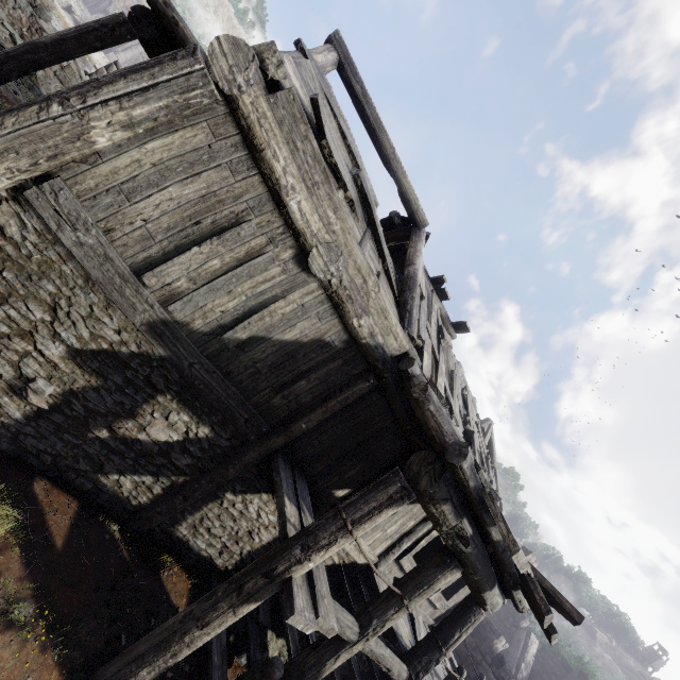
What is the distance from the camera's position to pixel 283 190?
14.7ft

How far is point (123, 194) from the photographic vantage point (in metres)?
4.00

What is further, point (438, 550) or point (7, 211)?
point (438, 550)

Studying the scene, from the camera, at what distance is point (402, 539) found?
838 centimetres

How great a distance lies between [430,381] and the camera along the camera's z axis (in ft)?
21.1

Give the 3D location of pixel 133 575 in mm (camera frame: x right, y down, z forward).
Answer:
(-3229, 3677, 5312)

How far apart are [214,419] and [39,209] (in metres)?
3.46

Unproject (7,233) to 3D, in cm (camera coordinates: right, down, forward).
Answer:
(-367, -118, 376)

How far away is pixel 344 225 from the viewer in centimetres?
504

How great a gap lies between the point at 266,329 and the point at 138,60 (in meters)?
46.9

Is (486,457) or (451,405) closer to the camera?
(451,405)

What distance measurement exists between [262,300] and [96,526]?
4.33 meters

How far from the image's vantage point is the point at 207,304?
4.75 metres

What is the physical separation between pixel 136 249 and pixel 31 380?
7.15 feet

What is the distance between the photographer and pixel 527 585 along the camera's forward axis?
5.26m

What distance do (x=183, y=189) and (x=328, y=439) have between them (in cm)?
468

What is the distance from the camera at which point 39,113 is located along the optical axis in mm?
3307

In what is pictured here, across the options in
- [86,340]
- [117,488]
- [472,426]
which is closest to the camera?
[86,340]

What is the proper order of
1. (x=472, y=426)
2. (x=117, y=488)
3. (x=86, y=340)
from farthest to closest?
(x=472, y=426)
(x=117, y=488)
(x=86, y=340)

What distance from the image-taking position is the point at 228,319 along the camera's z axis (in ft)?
16.2

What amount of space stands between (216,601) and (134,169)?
5.16 meters

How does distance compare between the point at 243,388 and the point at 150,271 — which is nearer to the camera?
the point at 150,271

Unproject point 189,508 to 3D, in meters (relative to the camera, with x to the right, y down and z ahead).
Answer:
(-2.62, 2.93, 5.92)
